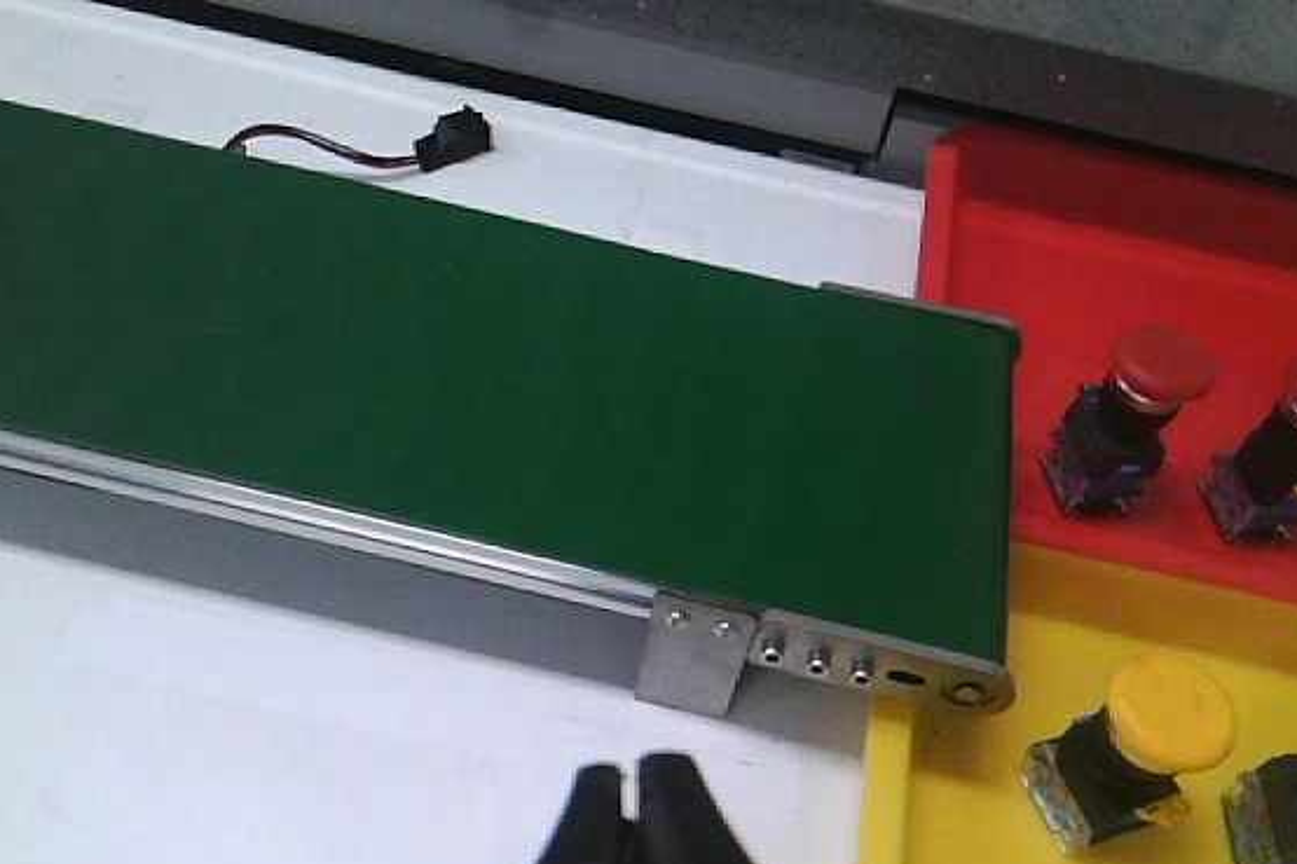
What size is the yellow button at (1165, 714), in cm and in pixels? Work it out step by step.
Actual span ≈ 3.6 cm
Endpoints: (1110, 714), (1232, 714)
Span in the image = 1232 - 1110 = 122 px
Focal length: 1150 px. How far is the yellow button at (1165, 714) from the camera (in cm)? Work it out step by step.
Distance = focal length × actual span / span in the image = 1150 × 3.6 / 122 = 33.9 cm
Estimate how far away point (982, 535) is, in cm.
38.1
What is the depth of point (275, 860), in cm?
36.8
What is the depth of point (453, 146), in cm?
56.4
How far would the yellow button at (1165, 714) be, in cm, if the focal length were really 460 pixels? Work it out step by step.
Distance = focal length × actual span / span in the image = 460 × 3.6 / 122 = 13.6 cm
